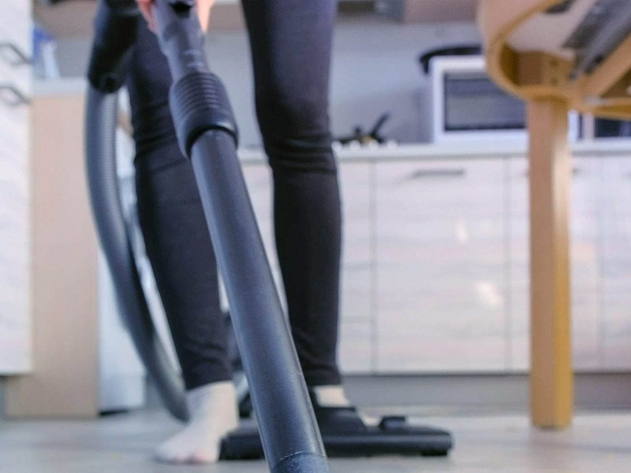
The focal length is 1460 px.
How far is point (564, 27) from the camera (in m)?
1.984
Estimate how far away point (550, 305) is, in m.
2.194
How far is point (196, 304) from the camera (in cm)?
177.7
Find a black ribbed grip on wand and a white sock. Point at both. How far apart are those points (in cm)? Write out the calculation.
Black ribbed grip on wand: at (200, 108), depth ≈ 125.4 cm
White sock: at (202, 426), depth ≈ 173.0 cm
Difference across the image ≈ 29.5 cm
Depth difference = 173.0 − 125.4 = 47.6 cm
Straight-line distance = √(difference across the image² + depth difference²) = √(29.5² + 47.6²) = 56.0 cm
